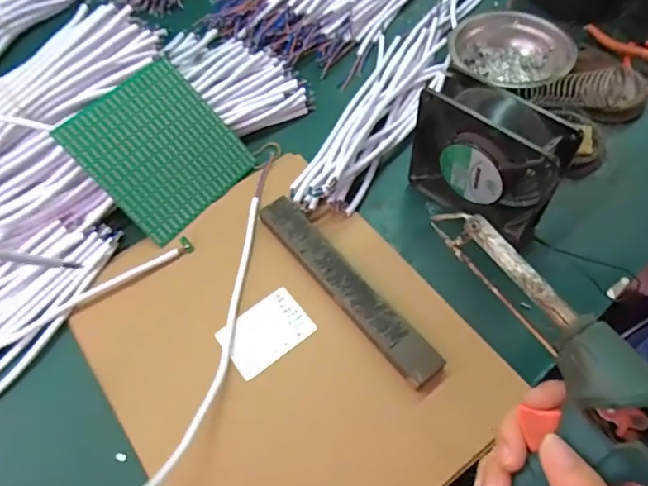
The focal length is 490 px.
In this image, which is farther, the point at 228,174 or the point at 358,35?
the point at 358,35

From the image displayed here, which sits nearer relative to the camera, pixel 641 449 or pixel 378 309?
pixel 641 449

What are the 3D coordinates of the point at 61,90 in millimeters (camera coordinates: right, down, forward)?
(-244, -142, 459)

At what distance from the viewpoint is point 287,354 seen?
15.66 inches

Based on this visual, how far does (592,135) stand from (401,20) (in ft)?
0.89

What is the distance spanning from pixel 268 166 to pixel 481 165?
0.21m

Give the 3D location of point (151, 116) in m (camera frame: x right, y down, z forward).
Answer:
(-0.163, -0.120, 0.467)

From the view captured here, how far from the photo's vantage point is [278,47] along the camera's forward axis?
0.57 m

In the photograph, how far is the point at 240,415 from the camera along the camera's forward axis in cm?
37.7

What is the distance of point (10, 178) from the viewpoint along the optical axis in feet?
1.45

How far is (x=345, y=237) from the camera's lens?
44.8cm

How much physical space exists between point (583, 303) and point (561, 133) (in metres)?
0.15

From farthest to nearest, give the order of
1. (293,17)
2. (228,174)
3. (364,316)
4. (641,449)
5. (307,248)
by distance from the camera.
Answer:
(293,17)
(228,174)
(307,248)
(364,316)
(641,449)

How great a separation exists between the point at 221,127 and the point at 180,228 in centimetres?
11.1

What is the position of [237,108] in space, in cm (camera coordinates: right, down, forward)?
(-8.9, -13.8, 51.0)

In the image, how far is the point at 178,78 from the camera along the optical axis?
48.3cm

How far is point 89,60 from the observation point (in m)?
0.47

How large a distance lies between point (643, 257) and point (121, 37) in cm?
52.2

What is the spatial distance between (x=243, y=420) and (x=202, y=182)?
0.744 feet

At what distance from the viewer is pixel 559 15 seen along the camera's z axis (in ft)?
2.01

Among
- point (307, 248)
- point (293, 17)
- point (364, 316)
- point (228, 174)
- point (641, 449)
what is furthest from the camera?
point (293, 17)

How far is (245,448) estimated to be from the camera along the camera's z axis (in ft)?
1.20

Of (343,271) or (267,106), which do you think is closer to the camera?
(343,271)
